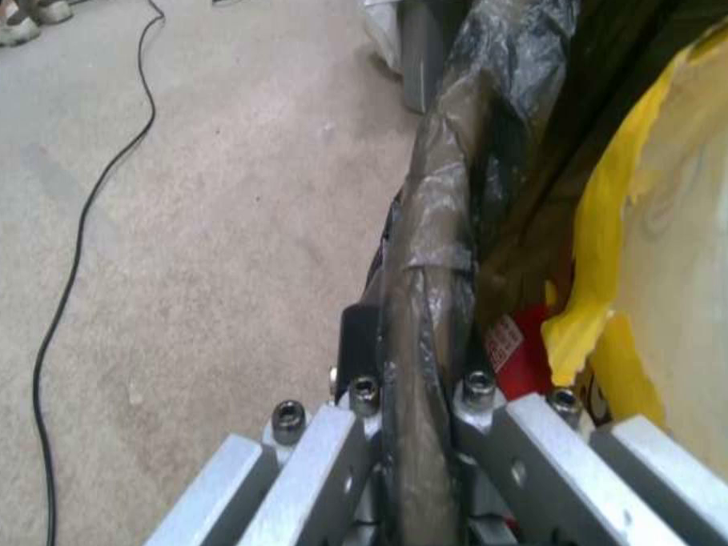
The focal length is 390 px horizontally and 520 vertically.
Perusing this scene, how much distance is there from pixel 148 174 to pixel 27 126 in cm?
44.1

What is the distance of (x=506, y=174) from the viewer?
0.135 metres

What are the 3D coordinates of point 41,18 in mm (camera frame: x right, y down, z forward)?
(-1145, -679, 1393)

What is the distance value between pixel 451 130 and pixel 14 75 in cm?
153.4

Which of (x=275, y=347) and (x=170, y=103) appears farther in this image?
(x=170, y=103)

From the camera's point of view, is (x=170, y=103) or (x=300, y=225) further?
(x=170, y=103)

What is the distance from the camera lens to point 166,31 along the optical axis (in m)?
1.272

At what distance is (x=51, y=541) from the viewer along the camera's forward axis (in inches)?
16.15

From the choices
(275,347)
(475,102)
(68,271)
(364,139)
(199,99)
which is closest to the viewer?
(475,102)

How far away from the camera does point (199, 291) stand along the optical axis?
1.973 ft

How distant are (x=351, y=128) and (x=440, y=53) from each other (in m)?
0.209

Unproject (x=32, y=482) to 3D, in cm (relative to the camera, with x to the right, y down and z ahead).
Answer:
(-38.6, 18.3, 45.0)

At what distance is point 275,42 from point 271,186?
55.6 centimetres

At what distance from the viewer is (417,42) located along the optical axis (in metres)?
0.749

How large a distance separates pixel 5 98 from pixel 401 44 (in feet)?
3.585

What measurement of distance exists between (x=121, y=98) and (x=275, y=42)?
42.6 centimetres

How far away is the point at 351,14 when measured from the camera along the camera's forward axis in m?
1.208

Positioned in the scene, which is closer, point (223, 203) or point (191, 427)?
point (191, 427)

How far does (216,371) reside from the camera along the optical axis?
1.692 feet

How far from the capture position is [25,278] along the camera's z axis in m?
0.651

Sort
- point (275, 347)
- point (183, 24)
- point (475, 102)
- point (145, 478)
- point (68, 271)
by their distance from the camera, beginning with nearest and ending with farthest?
point (475, 102) < point (145, 478) < point (275, 347) < point (68, 271) < point (183, 24)

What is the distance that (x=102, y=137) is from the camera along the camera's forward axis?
35.56 inches

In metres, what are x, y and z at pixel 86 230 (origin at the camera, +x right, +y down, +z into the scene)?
(-0.505, -0.057, 0.711)
